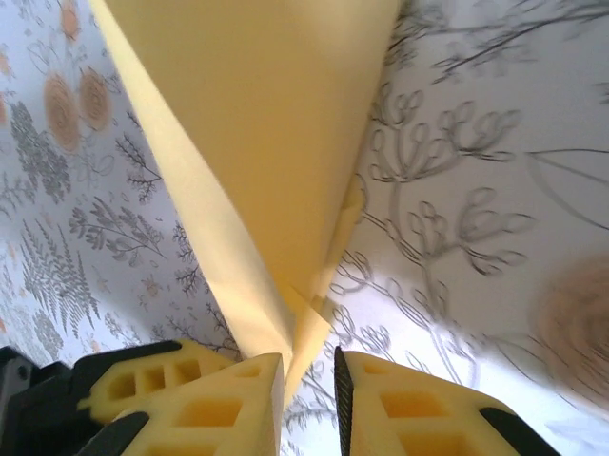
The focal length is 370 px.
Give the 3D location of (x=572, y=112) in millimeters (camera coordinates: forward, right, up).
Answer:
(72, 52, 23)

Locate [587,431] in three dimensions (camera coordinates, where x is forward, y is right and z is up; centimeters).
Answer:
(8.6, 6.5, -4.8)

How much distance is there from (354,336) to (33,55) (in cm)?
23.4

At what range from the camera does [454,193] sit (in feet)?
0.295

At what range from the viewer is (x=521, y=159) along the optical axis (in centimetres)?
7.9

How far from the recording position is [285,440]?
0.518 feet

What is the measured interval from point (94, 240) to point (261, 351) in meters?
0.152

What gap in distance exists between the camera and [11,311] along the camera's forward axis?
16.11 inches

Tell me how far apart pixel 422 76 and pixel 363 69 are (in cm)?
1.4

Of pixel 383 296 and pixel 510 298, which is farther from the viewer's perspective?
pixel 383 296

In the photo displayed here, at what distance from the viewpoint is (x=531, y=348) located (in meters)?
0.088

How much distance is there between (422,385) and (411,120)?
0.061m

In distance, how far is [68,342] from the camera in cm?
31.1

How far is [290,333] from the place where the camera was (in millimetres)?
116

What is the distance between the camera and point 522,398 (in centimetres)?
9.3

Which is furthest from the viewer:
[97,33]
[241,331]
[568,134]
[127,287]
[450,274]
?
[127,287]

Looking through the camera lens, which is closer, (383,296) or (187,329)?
(383,296)
